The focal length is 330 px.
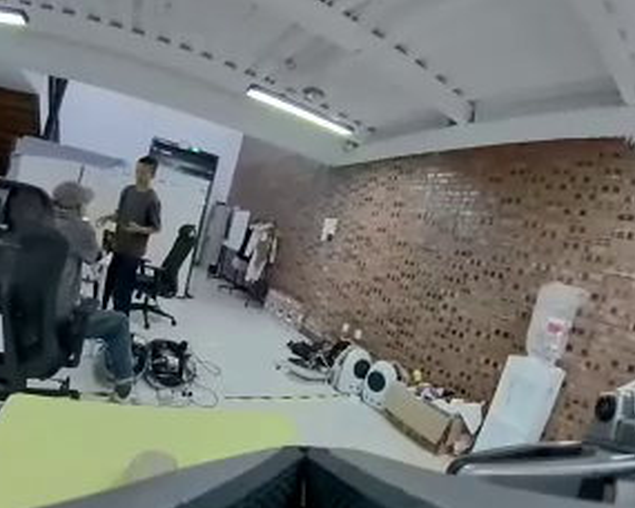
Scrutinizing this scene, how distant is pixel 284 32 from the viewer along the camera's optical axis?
8.786 ft

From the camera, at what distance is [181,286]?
4.678 metres

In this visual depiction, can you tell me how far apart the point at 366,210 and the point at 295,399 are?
7.951 ft

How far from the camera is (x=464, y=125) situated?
304.7cm

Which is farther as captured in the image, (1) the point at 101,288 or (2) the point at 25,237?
(1) the point at 101,288

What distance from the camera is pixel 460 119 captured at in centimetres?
301.5

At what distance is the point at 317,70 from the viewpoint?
3.219 meters

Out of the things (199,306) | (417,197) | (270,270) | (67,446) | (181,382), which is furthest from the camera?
(270,270)

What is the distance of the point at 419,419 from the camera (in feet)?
7.186

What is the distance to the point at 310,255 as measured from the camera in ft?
16.039

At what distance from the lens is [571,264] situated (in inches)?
79.32

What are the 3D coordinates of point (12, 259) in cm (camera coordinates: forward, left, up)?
(97.4, 113.0, 0.3)

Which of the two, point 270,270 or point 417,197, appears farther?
point 270,270

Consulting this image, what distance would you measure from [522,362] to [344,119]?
11.550ft

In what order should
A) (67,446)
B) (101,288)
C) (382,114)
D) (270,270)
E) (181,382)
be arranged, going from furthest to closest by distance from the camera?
(270,270) → (382,114) → (101,288) → (181,382) → (67,446)

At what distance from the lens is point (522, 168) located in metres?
2.483

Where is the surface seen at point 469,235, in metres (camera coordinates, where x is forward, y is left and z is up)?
(2.797, -1.308, 0.177)

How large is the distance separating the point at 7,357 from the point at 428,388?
273.4 cm

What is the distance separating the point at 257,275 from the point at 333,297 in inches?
70.74

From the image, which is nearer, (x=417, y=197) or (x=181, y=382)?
(x=181, y=382)

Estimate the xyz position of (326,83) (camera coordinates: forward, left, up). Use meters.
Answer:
(3.441, -0.109, 1.832)

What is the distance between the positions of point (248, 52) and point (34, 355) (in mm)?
3221

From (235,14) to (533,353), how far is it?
341.1 cm
